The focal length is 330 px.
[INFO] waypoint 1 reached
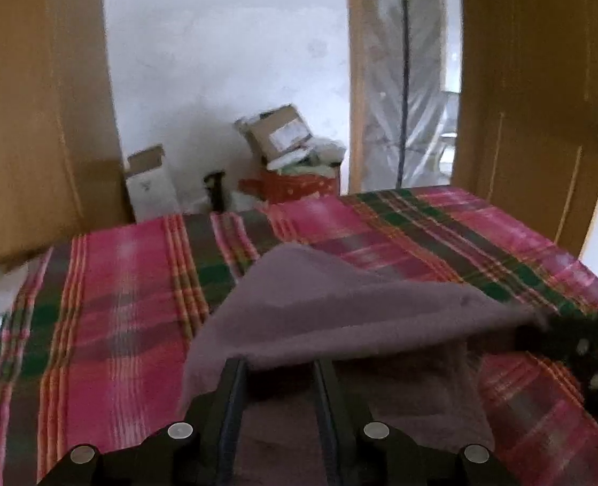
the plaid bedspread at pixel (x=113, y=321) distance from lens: 28.1 cm
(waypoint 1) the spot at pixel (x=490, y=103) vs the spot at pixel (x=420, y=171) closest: The spot at pixel (x=490, y=103)
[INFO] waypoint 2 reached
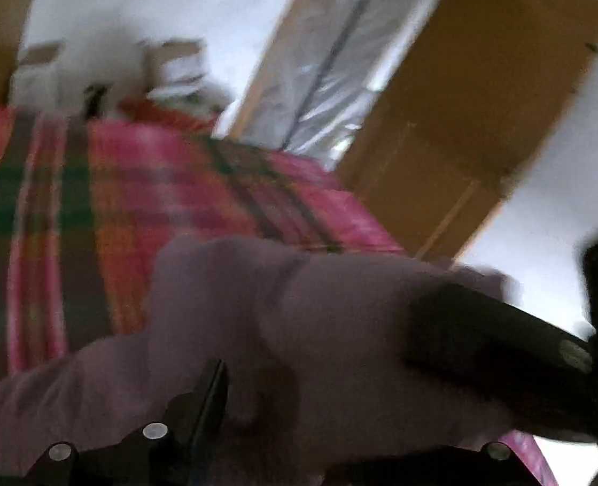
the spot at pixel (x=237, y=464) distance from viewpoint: 9.9 cm
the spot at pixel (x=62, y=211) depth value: 23.3 cm
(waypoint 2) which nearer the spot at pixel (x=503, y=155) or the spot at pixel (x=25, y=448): The spot at pixel (x=25, y=448)
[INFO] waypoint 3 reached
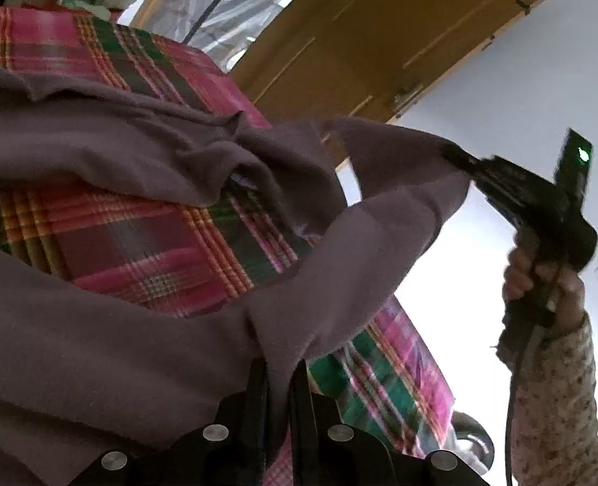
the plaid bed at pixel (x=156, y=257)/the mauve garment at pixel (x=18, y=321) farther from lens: The plaid bed
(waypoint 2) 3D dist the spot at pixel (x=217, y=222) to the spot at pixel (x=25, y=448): 26.4 cm
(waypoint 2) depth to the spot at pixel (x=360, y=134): 187.3 cm
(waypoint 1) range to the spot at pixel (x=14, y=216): 60.5 cm
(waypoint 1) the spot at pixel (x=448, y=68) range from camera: 162.7 cm
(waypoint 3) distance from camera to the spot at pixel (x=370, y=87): 127.4 cm
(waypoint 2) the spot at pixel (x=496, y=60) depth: 111.8 cm
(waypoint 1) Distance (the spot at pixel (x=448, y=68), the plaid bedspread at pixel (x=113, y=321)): 206.0 cm
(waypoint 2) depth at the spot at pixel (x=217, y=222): 32.4 cm
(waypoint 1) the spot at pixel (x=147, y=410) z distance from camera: 20.0 cm
